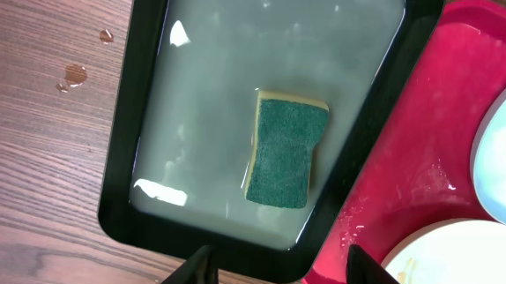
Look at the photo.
- How wide is the sponge, for grasping purposes?
A) 2.6 cm
B) 4.7 cm
- B) 4.7 cm
- please estimate depth for the sponge
A) 12.0 cm
B) 39.1 cm
C) 21.7 cm
D) 70.5 cm
- C) 21.7 cm
- How long is the sponge, as best you can tell?
A) 2.3 cm
B) 4.7 cm
C) 9.4 cm
- C) 9.4 cm
- What's the depth of the white plate near (465,265) in this frame?
A) 30.3 cm
B) 20.2 cm
- A) 30.3 cm
